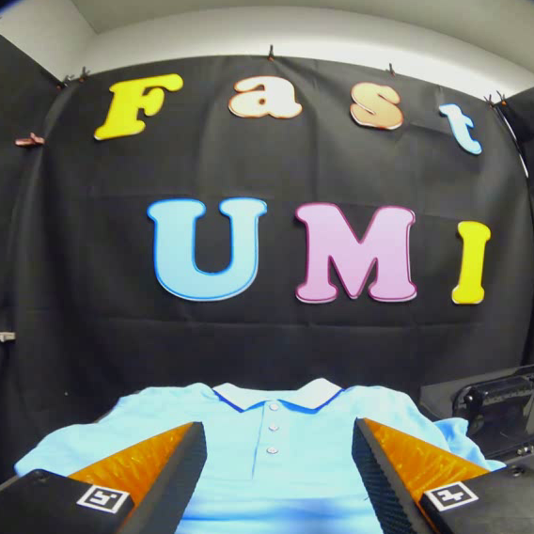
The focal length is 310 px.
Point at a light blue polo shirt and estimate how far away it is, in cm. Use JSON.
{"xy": [280, 501], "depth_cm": 16.7}
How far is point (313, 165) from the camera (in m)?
0.824
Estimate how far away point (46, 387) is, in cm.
74.3
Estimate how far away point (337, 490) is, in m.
0.182
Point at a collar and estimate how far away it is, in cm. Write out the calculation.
Position in the image: (314, 395)
Edge pixels: (221, 399), (339, 392)
Size in the image = √((339 - 221)² + (399 - 392)²) = 118 px
Real size ≈ 14.1 cm
Depth = focal length × real size / size in the image = 310 × 14.1 / 118 = 37.0 cm
